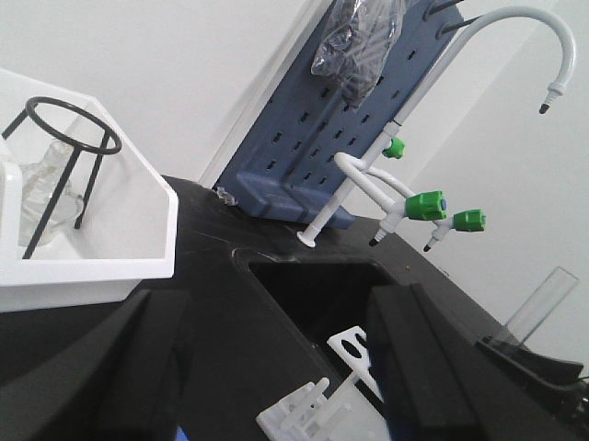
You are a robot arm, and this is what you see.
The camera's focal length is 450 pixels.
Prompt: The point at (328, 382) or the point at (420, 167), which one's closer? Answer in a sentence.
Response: The point at (328, 382) is nearer.

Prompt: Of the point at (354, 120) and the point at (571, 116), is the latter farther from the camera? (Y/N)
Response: Y

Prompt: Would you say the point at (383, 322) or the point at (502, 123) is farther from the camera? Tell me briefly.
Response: Looks like the point at (502, 123).

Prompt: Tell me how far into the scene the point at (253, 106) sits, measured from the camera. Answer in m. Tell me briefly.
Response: About 0.776 meters.

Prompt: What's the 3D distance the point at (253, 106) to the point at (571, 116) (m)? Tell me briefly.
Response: Best guess: 0.946 meters.

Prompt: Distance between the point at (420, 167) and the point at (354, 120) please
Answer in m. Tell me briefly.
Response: Estimated: 0.576 meters.

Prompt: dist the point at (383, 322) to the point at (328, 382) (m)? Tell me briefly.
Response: ~0.339 meters

